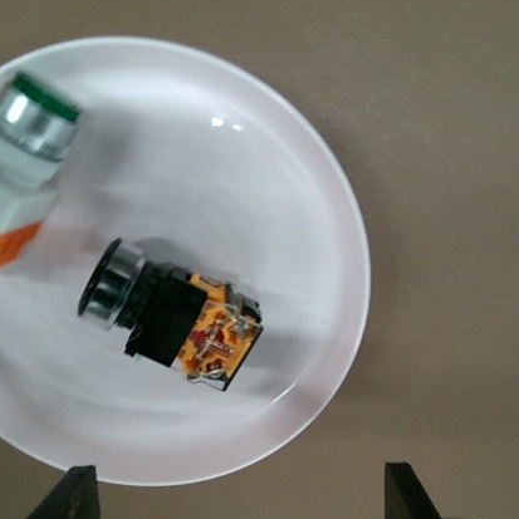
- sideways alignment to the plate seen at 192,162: Left by 0.020 meters.
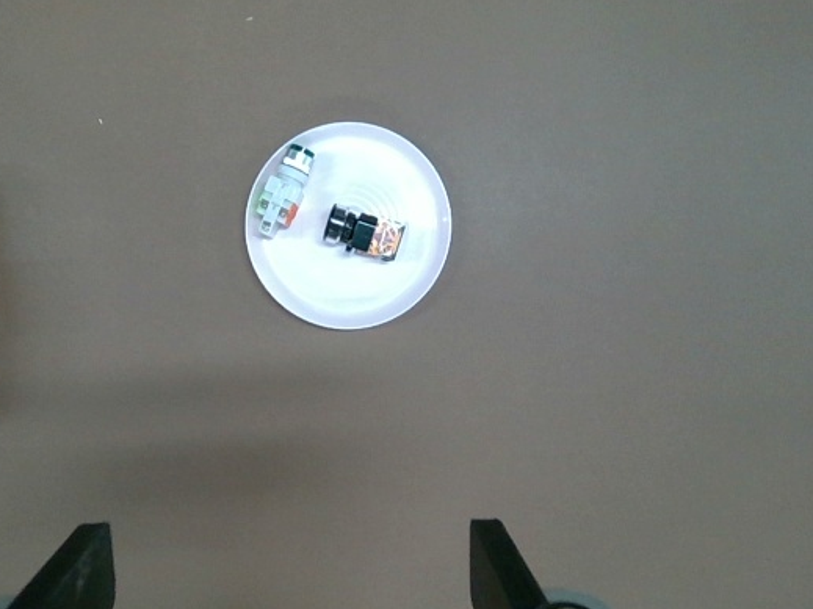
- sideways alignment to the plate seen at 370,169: Right by 0.050 meters.
